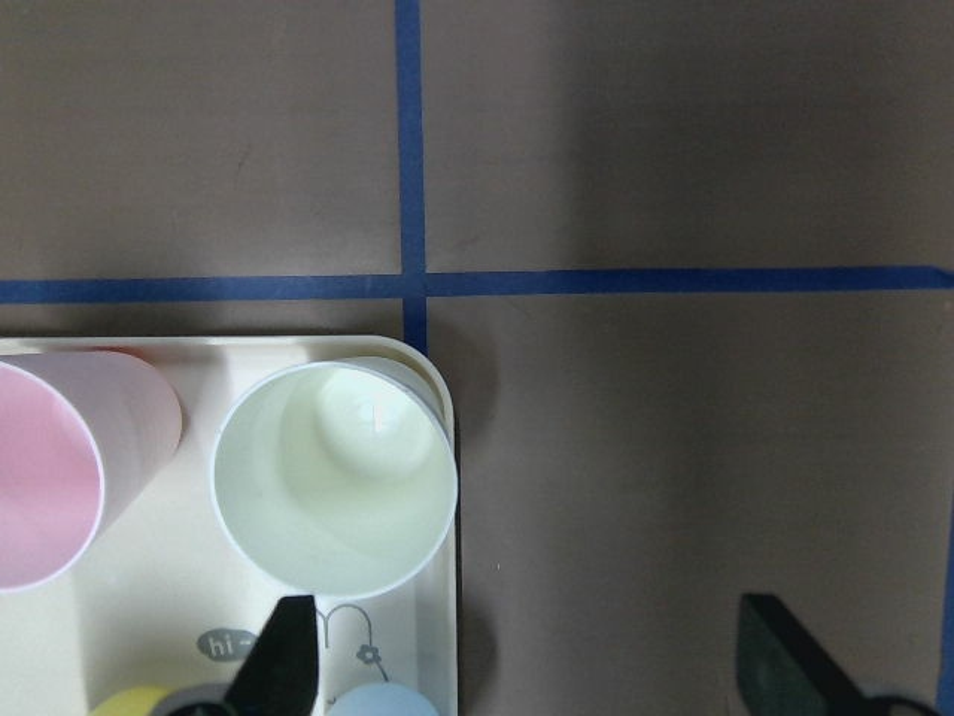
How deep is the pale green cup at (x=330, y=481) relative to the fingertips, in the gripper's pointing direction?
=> 13.4 centimetres.
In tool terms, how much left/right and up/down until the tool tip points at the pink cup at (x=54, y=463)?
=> 18.6 centimetres to the left, 0.3 centimetres up.
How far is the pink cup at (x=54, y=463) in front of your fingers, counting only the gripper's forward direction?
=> 11.9 centimetres.
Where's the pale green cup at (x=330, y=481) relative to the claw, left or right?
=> Left.
